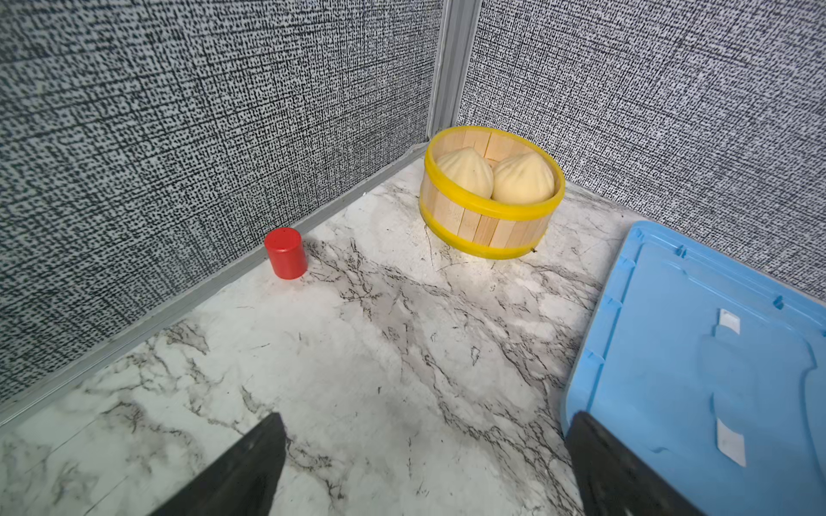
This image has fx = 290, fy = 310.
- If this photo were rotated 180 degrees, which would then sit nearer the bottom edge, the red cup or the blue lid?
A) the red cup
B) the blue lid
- A
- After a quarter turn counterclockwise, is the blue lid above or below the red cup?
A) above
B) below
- A
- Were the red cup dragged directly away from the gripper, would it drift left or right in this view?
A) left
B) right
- A
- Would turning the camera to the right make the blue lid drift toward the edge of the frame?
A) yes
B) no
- B
